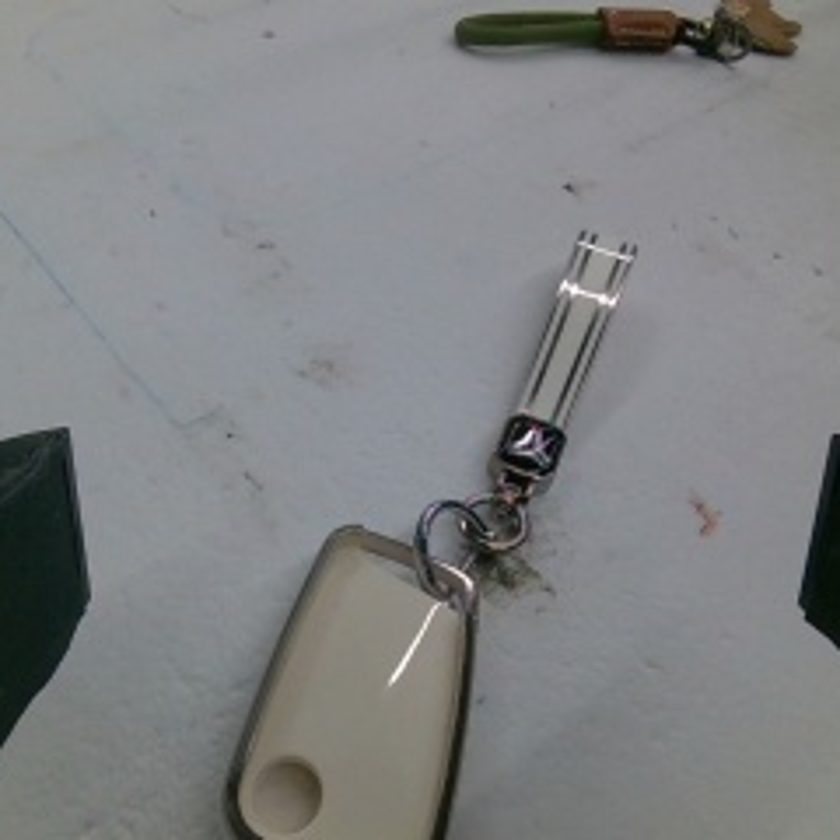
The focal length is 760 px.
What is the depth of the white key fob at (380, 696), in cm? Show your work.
True span ≈ 3.8 cm
Edges: (267, 678), (464, 710)
Span in pixels = sqrt((464 - 267)^2 + (710 - 678)^2) = 200 px
Distance = focal length * true span / span in pixels = 760 * 3.8 / 200 = 14.4 cm
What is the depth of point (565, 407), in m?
0.200
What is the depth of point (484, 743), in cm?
15.3
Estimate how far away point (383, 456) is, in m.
0.196
